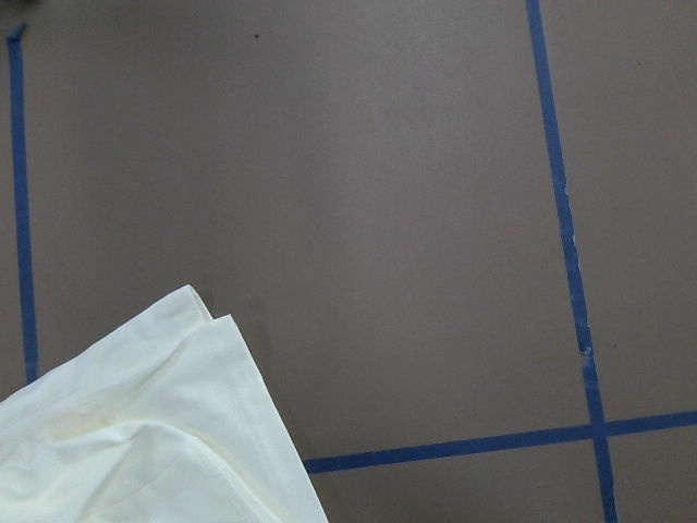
[INFO] viewer distance to point <288, 122> (cm): 38.1
[INFO] point <325, 118> depth (cm): 38.1
[INFO] depth to point <190, 438> (cm): 34.3
[INFO] point <659, 134> z distance from camera (cm): 38.0
[INFO] viewer distance to point <634, 33> (cm): 38.9
[INFO] point <5, 19> distance from viewpoint (cm): 38.8
